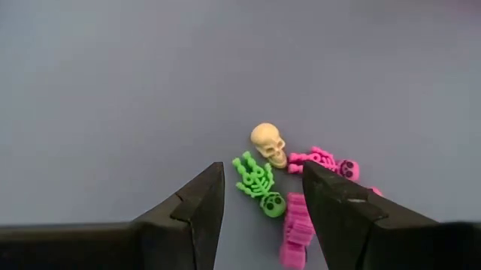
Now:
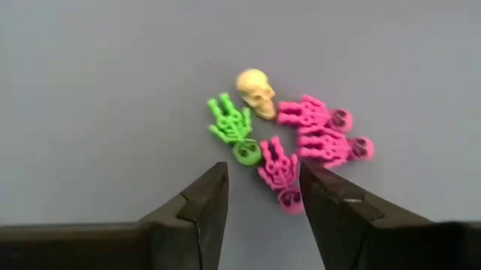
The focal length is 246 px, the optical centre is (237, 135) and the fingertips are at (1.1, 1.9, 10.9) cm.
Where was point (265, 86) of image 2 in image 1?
[277, 139]
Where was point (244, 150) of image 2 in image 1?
[270, 203]
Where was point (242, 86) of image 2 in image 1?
[257, 140]
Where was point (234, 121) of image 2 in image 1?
[258, 176]
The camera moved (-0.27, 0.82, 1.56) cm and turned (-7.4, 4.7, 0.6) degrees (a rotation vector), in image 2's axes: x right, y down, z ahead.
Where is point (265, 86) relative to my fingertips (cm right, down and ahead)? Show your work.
Same point in image 1: (277, 139)
Lens distortion: small
Without the rotation = (277, 139) rotated by (7.4, -4.7, -0.6) degrees = (257, 107)
Shift in y = 107 - 86 = 21 px
Pixels from centre = 107 - 135 = -28 px
Depth = (focal length * move down - pixels from centre * move ahead) / shift = (246 * 0.82 - (-28) * 1.56) / 21 = (201.72 - (-43.68)) / 21 = 245.4 / 21 = 11.7 cm
Right of the camera = (x - centre x) * depth / focal length = (265 - 237) * 11.7 / 246 = 1.3 cm
Down from the camera = (y - centre y) * depth / focal length = (86 - 135) * 11.7 / 246 = -2.3 cm
From the fingertips = (right, down, depth) - fingertips = (1.3, -2.3, 11.7) - (1.1, 1.9, 10.9) = (0.2, -4.2, 0.8) cm
Between the fingers? no
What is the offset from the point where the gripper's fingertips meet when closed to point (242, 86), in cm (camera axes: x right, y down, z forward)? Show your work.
Same point in image 1: (257, 140)
Lens distortion: small
Without the rotation = (257, 140) rotated by (7.4, -4.7, -0.6) degrees = (237, 108)
Shift in y = 108 - 86 = 22 px
Pixels from centre = 108 - 135 = -27 px
Depth = (focal length * move down - pixels from centre * move ahead) / shift = (246 * 0.82 - (-27) * 1.56) / 22 = (201.72 - (-42.12)) / 22 = 243.84 / 22 = 11.1 cm
Right of the camera = (x - centre x) * depth / focal length = (242 - 237) * 11.1 / 246 = 0.2 cm
Down from the camera = (y - centre y) * depth / focal length = (86 - 135) * 11.1 / 246 = -2.2 cm
From the fingertips = (right, down, depth) - fingertips = (0.2, -2.2, 11.1) - (1.1, 1.9, 10.9) = (-0.9, -4.1, 0.2) cm
Between the fingers? no
